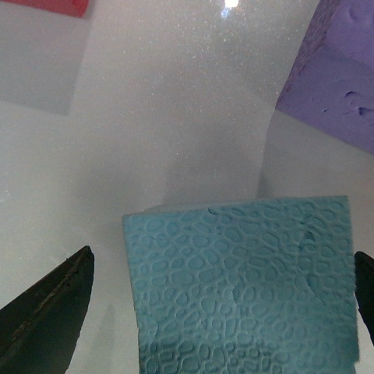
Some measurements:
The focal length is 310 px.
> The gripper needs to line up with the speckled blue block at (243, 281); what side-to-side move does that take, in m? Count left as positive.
-0.004
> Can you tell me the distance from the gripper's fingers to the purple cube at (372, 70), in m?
0.068
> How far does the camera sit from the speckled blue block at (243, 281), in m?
0.080
